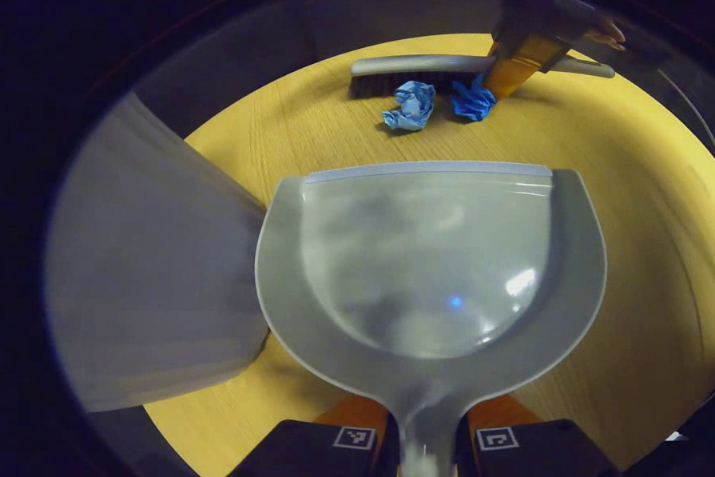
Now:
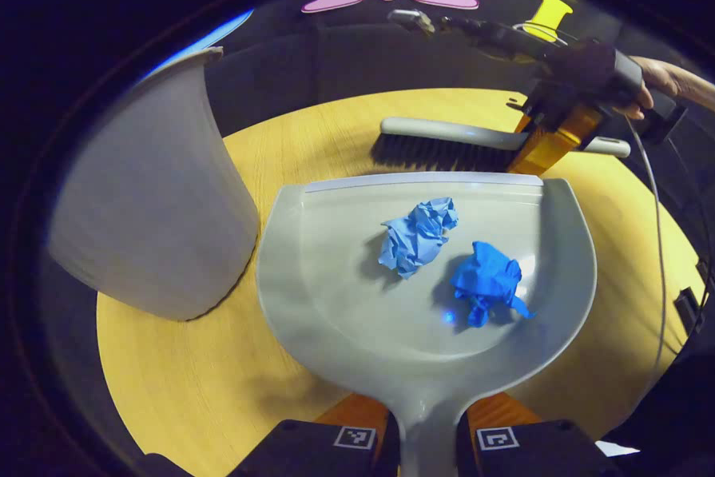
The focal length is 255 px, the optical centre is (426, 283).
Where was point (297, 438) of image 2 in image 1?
on the gripper
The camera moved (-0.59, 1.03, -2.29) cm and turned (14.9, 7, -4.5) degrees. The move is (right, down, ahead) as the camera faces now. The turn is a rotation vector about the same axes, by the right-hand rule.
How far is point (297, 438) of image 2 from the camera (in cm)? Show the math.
Match in image 1: it moves with the camera, so can't triangulate
Depth by eye: about 6.5 cm
